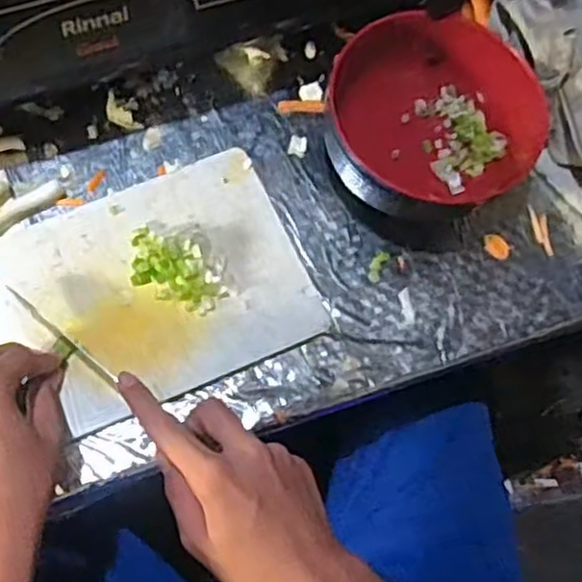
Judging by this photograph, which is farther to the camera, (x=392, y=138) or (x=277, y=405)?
(x=392, y=138)

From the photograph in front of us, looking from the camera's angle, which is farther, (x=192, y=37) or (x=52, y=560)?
(x=192, y=37)

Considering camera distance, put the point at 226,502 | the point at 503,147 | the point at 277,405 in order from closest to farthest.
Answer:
the point at 226,502 < the point at 277,405 < the point at 503,147

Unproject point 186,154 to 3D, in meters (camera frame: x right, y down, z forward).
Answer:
(-0.079, -0.098, 0.528)

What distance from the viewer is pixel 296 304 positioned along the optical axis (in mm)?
494

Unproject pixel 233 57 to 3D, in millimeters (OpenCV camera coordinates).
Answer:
(-47, -175, 563)

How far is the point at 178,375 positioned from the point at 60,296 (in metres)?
0.10

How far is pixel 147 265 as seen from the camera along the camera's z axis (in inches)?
18.85

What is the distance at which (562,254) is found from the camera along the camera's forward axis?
56.2 centimetres

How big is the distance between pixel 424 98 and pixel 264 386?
9.79 inches

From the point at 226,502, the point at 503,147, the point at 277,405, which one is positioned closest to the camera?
the point at 226,502

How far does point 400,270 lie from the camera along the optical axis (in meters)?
0.53

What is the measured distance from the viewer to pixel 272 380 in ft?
1.58

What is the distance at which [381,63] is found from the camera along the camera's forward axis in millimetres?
535

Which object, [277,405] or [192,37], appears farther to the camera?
[192,37]

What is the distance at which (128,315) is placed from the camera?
469 mm

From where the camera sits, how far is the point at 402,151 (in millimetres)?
561

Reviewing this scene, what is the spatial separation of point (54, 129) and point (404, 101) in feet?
0.84

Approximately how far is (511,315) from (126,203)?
280 millimetres

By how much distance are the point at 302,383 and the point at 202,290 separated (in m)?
0.09

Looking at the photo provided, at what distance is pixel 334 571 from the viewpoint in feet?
1.26

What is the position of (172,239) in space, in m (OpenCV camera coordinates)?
(-0.081, -0.034, 0.482)

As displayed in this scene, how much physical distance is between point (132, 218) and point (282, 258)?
0.11 metres
